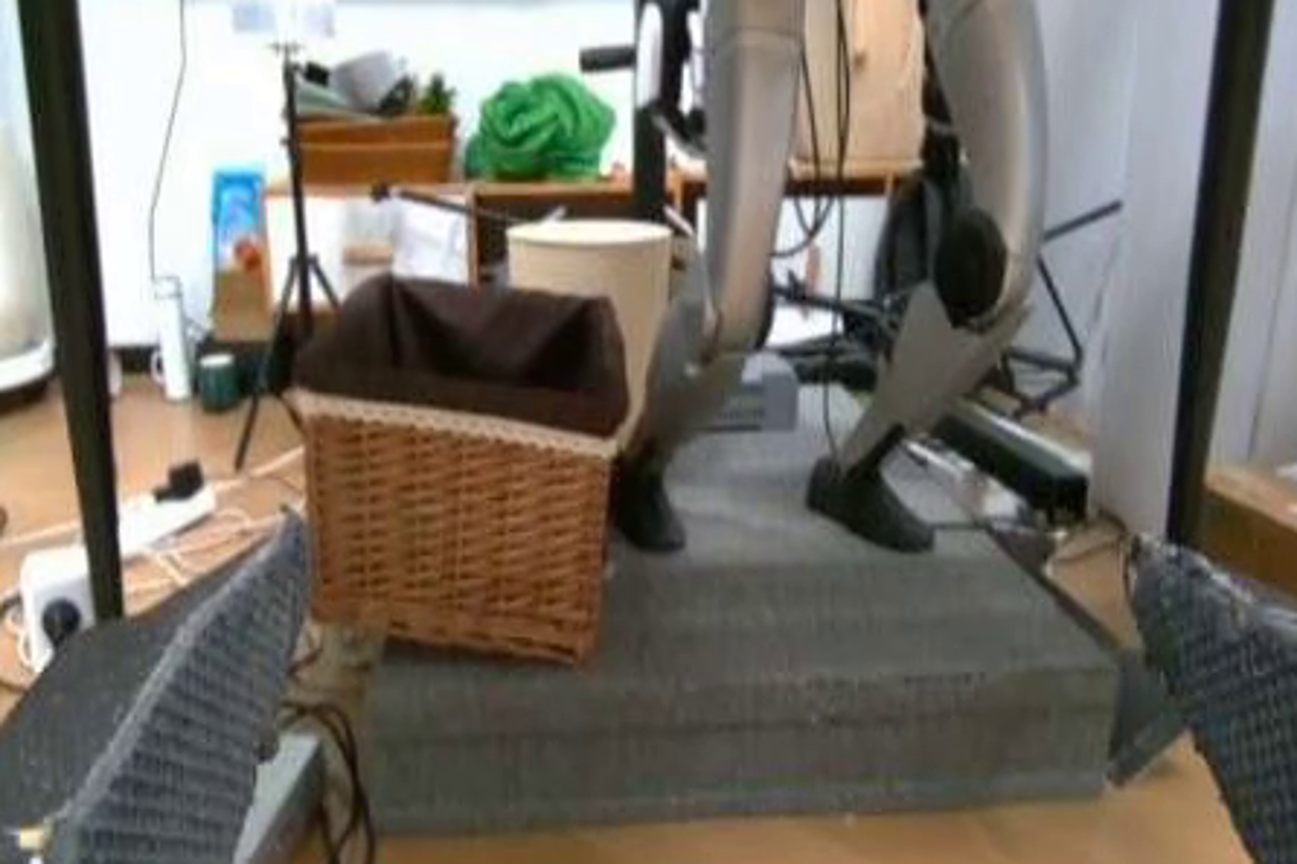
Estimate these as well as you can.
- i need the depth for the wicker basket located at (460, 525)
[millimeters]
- 928 millimeters.
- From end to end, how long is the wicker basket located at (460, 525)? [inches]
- 11.4 inches.
